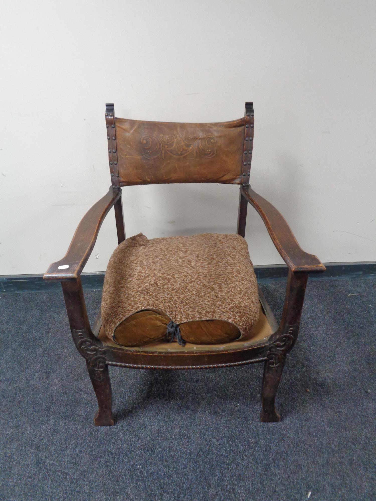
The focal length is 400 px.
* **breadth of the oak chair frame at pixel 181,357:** 26.2 inches.
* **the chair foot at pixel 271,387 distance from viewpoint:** 44.2 inches.
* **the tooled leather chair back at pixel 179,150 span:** 18.0 inches.
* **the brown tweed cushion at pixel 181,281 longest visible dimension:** 16.0 inches.
